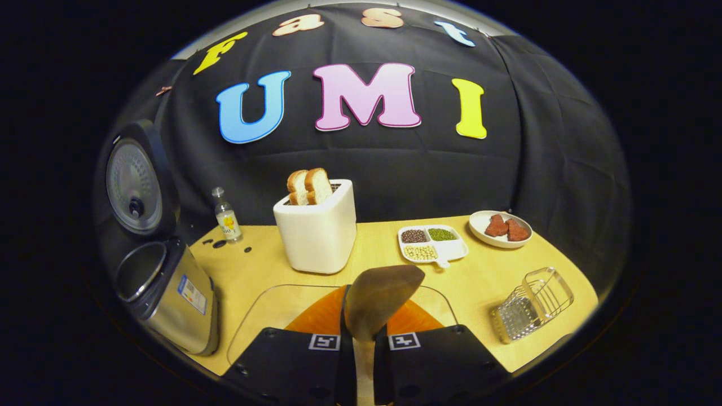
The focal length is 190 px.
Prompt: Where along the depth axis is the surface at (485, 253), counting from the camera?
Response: Approx. 34.3 centimeters

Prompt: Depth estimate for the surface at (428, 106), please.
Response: Approx. 51.8 centimeters

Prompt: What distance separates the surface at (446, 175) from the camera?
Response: Approx. 61.6 centimeters

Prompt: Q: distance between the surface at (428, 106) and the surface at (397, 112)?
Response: Approx. 12.5 centimeters

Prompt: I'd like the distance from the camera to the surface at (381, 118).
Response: Approx. 52.7 centimeters

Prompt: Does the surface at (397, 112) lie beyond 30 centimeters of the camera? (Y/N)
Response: Y

